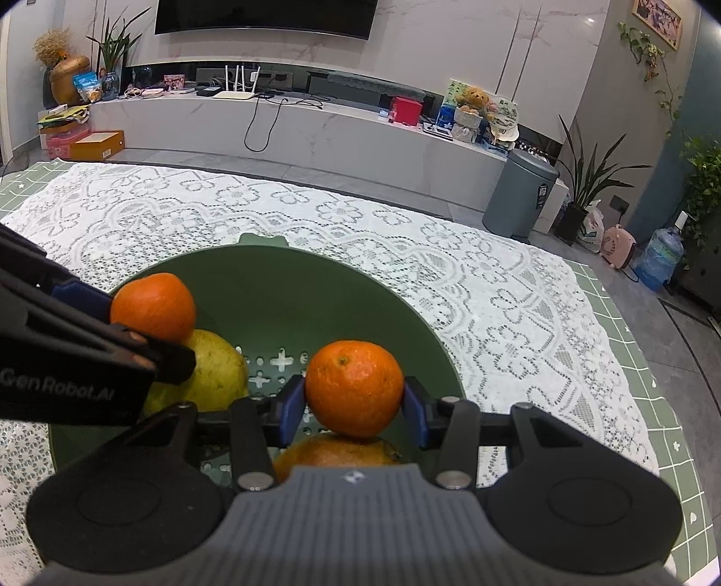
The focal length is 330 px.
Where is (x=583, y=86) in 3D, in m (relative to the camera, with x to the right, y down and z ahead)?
(1.279, -1.215, 1.271)

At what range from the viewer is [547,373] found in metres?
0.289

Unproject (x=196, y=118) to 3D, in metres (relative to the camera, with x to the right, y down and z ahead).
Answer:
(-0.824, -0.956, 1.417)

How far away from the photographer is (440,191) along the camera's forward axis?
1.597m

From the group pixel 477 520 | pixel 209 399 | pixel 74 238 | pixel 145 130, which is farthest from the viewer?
pixel 145 130

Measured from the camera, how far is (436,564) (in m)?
0.036

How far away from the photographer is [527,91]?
1385mm

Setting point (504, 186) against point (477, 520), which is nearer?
point (477, 520)

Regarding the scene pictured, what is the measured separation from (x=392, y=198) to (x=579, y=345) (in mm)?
1292

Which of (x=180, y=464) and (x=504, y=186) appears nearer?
(x=180, y=464)

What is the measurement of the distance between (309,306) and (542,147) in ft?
6.474

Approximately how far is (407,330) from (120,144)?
84.06 inches

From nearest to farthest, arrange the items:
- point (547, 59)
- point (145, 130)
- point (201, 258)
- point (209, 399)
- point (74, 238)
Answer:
point (209, 399) < point (201, 258) < point (74, 238) < point (547, 59) < point (145, 130)

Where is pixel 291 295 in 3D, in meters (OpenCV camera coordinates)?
(-0.041, -0.005, 0.216)

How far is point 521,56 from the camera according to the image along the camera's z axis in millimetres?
1257

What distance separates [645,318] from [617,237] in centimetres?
54.7

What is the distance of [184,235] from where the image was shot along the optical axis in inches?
13.18

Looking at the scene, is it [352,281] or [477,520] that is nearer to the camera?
[477,520]

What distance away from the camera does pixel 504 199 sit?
55.10 inches

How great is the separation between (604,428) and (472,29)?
182.4cm

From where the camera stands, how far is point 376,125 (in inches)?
55.72

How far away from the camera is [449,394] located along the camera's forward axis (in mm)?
161

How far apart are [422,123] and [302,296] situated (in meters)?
1.674
